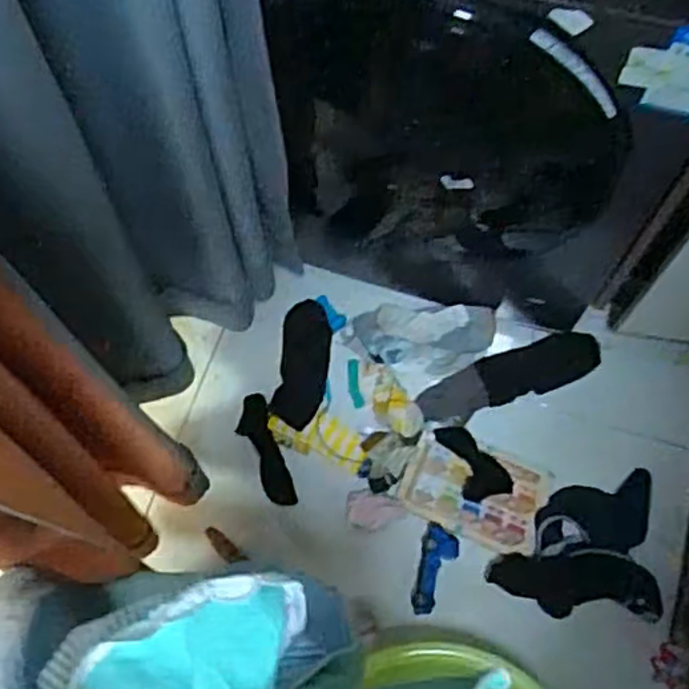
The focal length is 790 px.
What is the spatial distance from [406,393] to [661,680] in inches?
22.09

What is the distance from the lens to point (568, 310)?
130.1 centimetres

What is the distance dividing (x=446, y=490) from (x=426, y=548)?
0.094m

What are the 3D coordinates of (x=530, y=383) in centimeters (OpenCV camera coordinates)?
(31.5, 6.7, 134.8)

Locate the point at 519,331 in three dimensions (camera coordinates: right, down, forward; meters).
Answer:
(0.292, -0.021, 1.320)

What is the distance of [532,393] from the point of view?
1301 millimetres

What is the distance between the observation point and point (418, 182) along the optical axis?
3.960 feet

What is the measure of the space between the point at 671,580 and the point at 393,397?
0.498 m

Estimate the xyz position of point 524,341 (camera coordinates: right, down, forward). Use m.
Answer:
(0.301, -0.006, 1.324)

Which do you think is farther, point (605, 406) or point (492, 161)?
point (605, 406)

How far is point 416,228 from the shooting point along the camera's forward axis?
1.263 metres

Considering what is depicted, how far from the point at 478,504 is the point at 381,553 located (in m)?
0.167

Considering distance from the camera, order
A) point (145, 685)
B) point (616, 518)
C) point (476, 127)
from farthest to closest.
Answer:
point (616, 518), point (476, 127), point (145, 685)

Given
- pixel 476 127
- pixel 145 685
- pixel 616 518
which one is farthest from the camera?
pixel 616 518

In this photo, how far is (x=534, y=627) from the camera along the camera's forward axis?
1203 millimetres

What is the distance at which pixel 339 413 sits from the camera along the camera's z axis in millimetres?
1291

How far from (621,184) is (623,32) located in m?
0.434

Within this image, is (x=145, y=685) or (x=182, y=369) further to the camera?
(x=182, y=369)

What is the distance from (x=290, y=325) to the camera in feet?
4.391

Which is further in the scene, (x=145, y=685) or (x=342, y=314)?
(x=342, y=314)

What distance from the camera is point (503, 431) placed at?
1269 millimetres

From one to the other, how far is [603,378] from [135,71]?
0.906 metres

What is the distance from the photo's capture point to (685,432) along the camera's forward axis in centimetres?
126.9
